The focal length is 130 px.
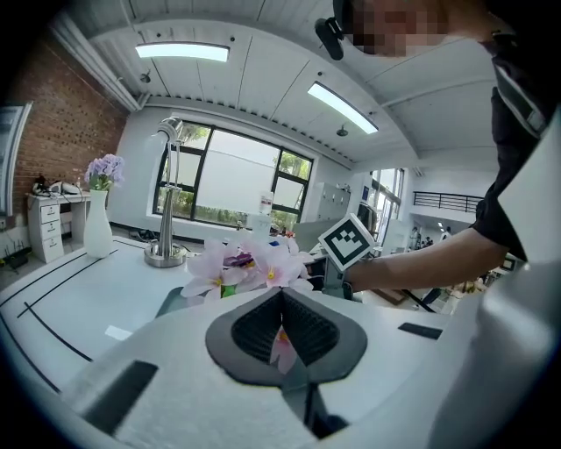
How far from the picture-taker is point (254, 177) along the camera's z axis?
3.020 meters

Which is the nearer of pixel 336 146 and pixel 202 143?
pixel 202 143

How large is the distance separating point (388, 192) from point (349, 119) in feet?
13.968

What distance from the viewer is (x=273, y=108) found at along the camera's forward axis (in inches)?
80.88

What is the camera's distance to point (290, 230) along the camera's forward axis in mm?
3618

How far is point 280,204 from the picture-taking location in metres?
3.400

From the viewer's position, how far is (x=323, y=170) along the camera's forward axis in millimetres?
3265

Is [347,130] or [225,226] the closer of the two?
[347,130]

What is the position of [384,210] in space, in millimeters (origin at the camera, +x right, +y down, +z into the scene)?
(4182, -517, 4554)

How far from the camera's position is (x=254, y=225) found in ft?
8.403

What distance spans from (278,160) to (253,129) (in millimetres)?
938

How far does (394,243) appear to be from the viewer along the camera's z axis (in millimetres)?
2832

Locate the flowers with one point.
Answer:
[241,263]

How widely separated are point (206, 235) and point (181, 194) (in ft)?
3.518

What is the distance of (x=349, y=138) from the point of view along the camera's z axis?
2.436m

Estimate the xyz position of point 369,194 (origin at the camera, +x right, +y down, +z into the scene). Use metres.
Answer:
(3.025, -0.975, 3.987)

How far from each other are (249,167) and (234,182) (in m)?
0.495

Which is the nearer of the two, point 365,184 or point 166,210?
point 166,210
